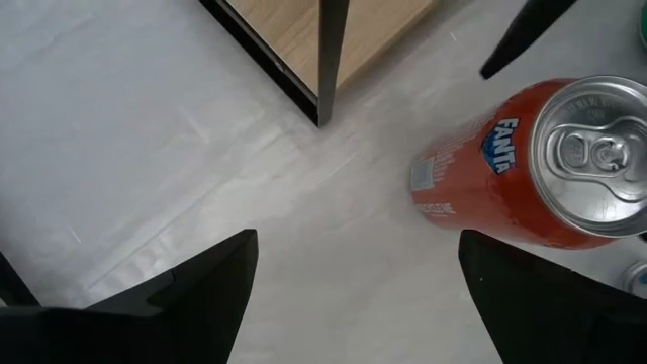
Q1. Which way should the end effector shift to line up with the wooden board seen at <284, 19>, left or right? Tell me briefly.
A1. Looks like left.

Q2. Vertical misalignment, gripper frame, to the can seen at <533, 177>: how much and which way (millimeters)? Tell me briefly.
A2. Approximately 21 millimeters up.

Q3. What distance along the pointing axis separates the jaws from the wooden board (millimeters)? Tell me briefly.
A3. About 107 millimeters, forward only.

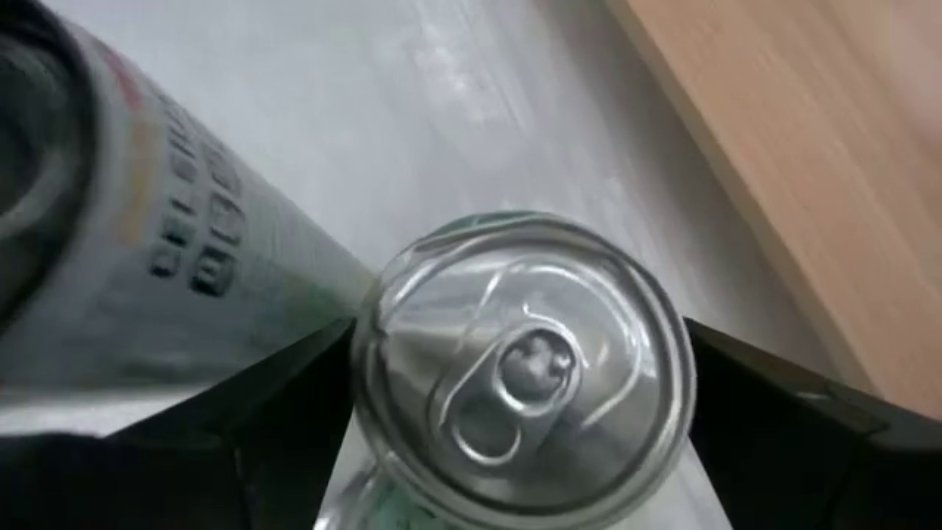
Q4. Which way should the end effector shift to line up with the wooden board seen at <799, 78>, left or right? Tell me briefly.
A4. Looks like right.

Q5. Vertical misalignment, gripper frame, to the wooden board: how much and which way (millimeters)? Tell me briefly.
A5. Approximately 59 millimeters up.

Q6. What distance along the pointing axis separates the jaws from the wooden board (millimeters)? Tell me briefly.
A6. About 92 millimeters, forward only.

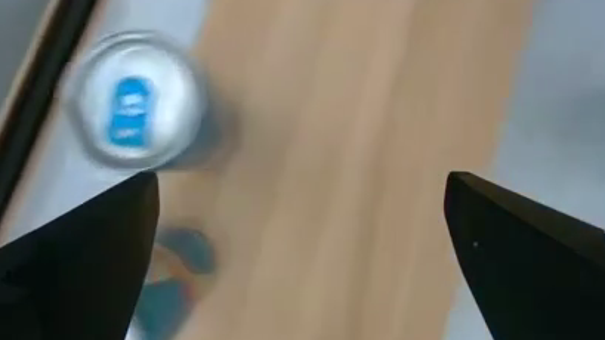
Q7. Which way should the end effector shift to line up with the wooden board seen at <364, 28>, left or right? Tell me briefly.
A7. Looks like right.

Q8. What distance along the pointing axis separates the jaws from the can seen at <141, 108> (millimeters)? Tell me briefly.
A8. About 62 millimeters, forward only.

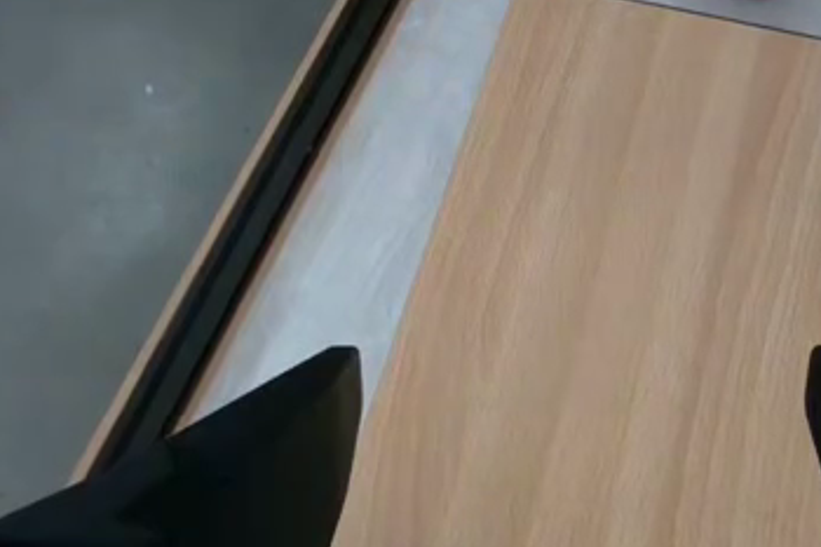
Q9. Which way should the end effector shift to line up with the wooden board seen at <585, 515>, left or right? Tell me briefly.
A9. Looks like right.

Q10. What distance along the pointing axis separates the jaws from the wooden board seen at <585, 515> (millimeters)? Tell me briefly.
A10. About 158 millimeters, forward only.

